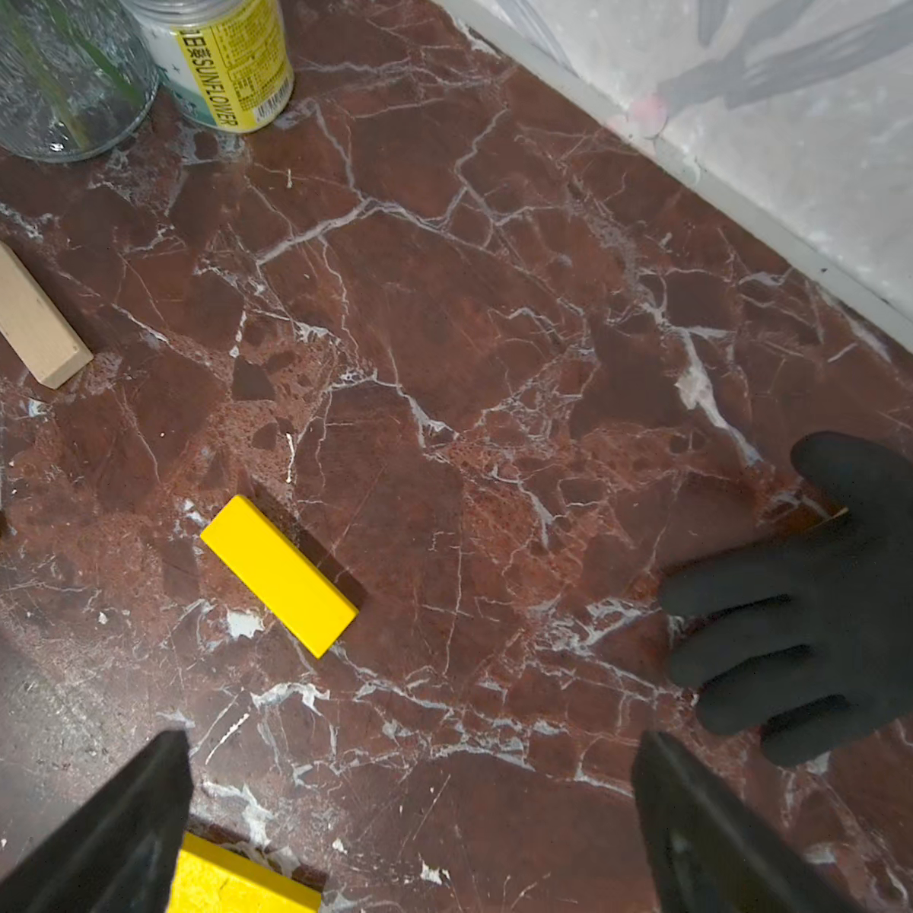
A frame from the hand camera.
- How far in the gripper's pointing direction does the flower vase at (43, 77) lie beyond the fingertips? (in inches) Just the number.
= 10.7
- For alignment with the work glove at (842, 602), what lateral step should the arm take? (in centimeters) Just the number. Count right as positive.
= 22.3
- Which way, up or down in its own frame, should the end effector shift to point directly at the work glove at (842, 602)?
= down
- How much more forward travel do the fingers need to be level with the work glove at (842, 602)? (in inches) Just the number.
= 5.7
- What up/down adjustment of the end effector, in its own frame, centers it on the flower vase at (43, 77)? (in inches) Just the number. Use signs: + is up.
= 5.4
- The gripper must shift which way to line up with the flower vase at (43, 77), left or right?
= left
